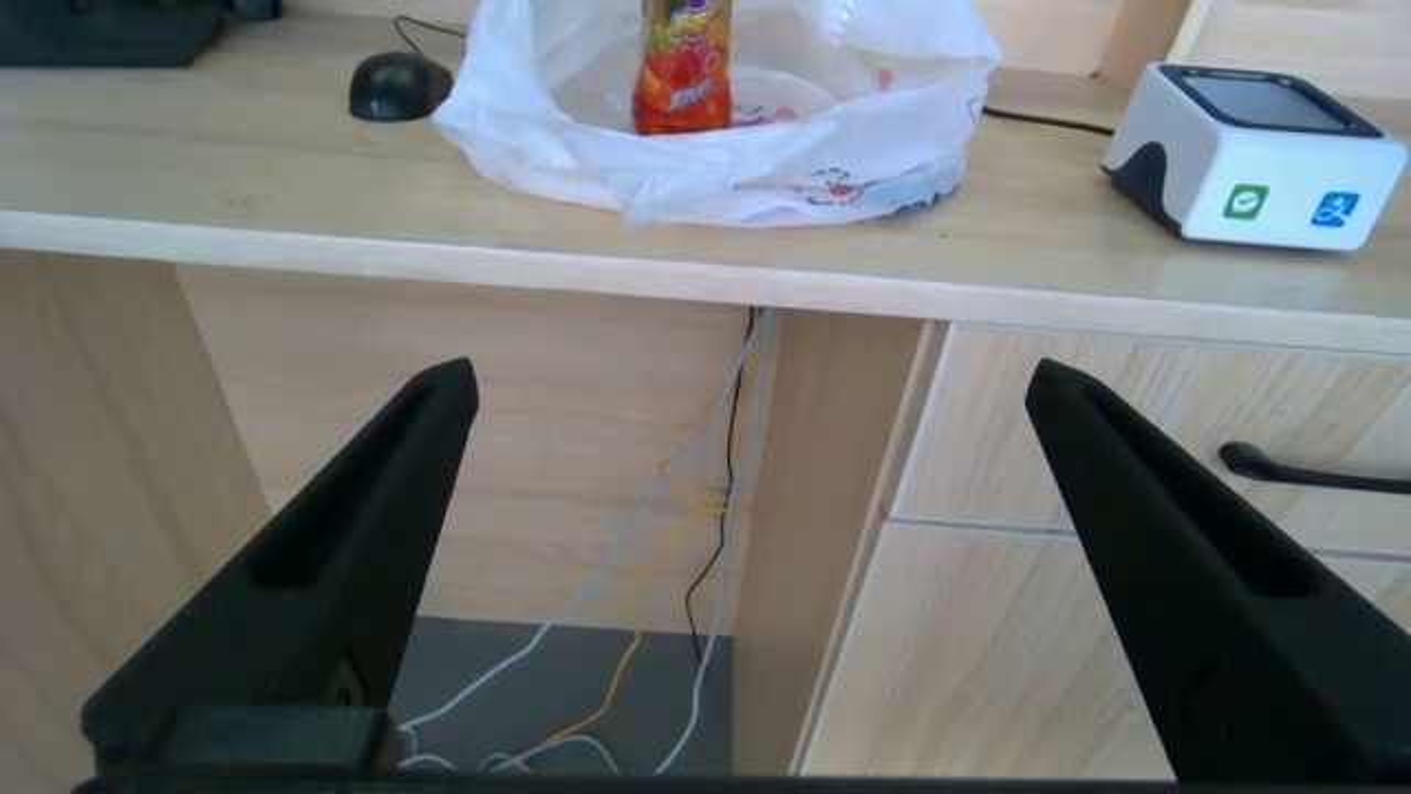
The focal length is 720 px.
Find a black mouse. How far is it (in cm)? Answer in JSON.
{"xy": [400, 89], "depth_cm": 45.4}
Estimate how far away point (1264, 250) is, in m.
0.38
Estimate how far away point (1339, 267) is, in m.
0.36
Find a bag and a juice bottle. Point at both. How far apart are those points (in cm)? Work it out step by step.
Bag: pixel (860, 73), depth ≈ 49.1 cm
Juice bottle: pixel (684, 102), depth ≈ 43.7 cm
Offset across the image ≈ 12.8 cm
Depth offset = 49.1 − 43.7 = 5.4 cm
Total distance = √(offset across the image² + depth offset²) = √(12.8² + 5.4²) = 13.9 cm
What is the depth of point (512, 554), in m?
1.15
